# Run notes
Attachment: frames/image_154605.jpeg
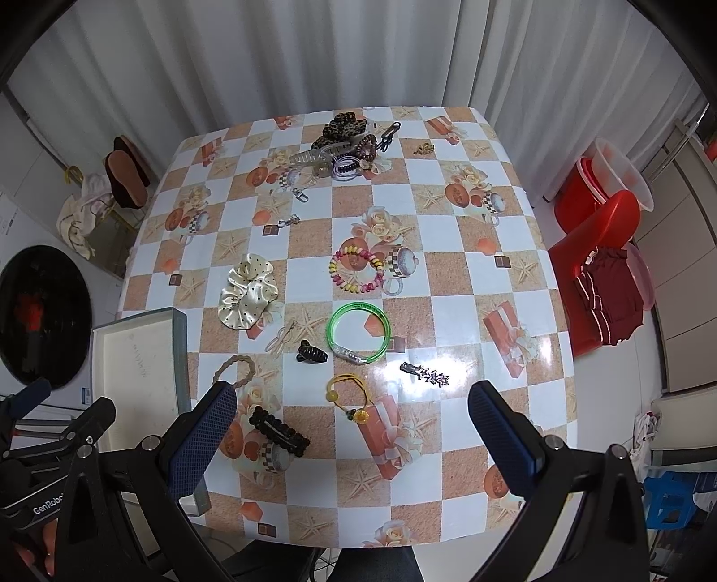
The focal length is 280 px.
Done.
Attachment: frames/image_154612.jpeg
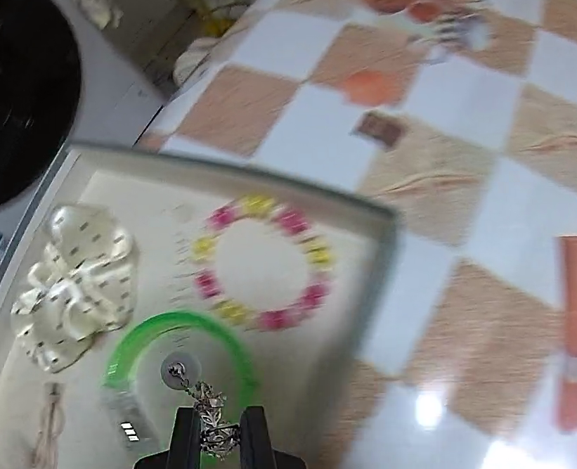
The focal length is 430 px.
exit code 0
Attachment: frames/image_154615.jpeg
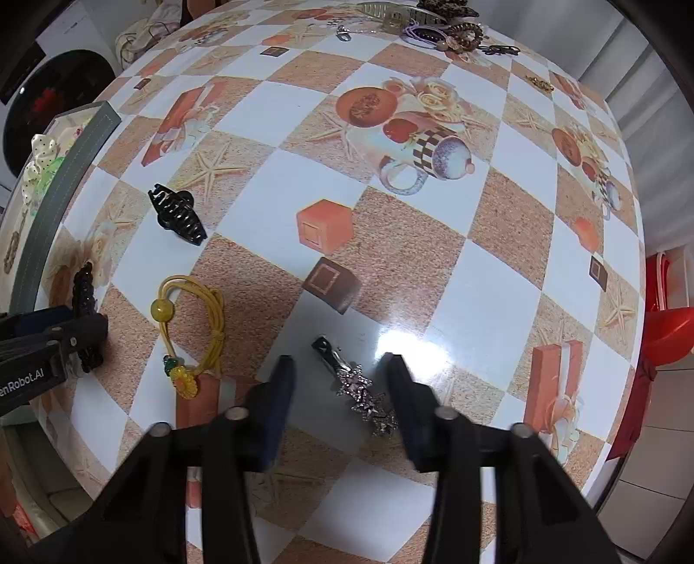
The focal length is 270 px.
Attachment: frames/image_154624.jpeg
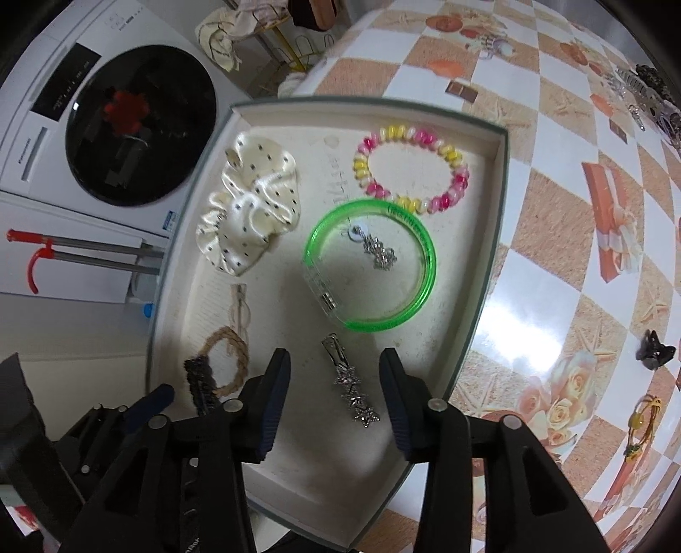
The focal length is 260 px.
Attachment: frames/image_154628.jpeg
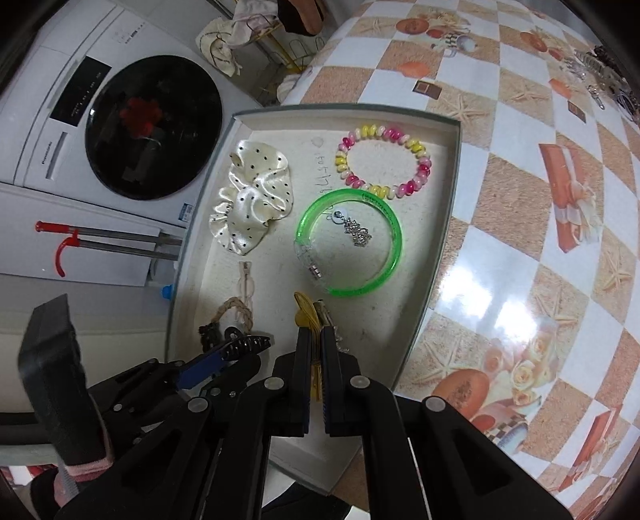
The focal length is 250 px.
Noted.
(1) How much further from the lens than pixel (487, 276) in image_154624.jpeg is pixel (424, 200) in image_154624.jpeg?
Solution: 39 mm.
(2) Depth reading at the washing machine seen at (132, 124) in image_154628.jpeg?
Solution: 468 mm.
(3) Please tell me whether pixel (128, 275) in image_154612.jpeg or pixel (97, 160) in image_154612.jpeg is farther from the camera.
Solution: Pixel (97, 160) in image_154612.jpeg.
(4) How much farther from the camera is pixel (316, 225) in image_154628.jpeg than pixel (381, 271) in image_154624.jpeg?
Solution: 36 mm.
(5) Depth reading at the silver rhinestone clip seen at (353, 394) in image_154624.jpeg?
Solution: 153 mm.
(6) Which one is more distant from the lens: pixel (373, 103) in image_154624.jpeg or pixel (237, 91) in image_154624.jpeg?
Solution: Pixel (237, 91) in image_154624.jpeg.
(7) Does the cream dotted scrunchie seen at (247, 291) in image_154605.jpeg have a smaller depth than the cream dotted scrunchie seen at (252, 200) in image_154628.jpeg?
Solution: No.
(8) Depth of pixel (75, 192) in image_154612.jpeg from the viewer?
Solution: 267 mm.
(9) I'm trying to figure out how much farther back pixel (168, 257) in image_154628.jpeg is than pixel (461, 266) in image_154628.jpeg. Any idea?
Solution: 483 mm.
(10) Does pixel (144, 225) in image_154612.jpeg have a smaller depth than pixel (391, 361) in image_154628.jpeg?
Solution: No.
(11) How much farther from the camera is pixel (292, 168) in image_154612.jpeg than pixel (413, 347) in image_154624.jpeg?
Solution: 96 mm.
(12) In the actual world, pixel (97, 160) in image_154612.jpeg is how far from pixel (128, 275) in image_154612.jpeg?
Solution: 91 mm.
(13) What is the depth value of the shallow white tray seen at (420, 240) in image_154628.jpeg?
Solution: 158 mm.
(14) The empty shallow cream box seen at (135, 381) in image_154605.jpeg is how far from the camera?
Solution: 323 mm.
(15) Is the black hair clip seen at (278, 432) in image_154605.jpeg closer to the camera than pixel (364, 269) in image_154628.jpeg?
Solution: No.
